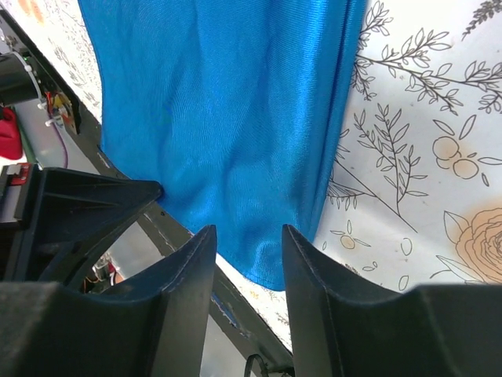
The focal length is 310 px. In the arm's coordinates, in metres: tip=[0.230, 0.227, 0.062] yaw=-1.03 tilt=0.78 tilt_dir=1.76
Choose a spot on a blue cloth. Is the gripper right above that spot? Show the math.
Blue cloth: pixel (225, 92)
Where the gripper would land: (291, 200)
Error right in the picture ≈ -0.058 m
Error up in the picture ≈ 0.044 m
Picture right, in the arm's axes = (cos(yaw), sin(yaw)) = (cos(-1.03), sin(-1.03)) = (0.515, -0.857)
Picture up, in the arm's axes = (-sin(yaw), cos(yaw)) = (0.857, 0.515)
Move = error right * picture right + error up * picture up = -0.058 * (0.515, -0.857) + 0.044 * (0.857, 0.515) = (0.008, 0.072) m
New position = tip + move = (0.230, 0.227) + (0.008, 0.072) = (0.238, 0.299) m
Distance to move = sqrt(0.008^2 + 0.072^2) = 0.072 m
Lined up (within 0.02 m)? 0.072 >= 0.02, so no
